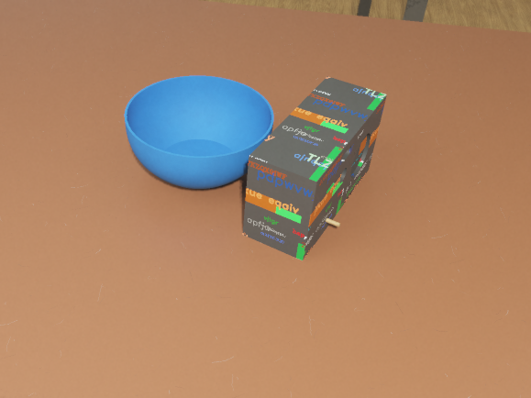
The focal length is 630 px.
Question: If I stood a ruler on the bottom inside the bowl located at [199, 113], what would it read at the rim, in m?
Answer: 0.062 meters.

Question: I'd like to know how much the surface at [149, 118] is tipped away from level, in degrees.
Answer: 65°.

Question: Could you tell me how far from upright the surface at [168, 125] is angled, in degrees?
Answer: 40°.

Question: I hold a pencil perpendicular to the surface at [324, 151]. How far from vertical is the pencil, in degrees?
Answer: 0°.

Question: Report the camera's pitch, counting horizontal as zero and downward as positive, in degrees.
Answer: 40°.

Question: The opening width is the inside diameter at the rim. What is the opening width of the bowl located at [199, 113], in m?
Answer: 0.145 meters.

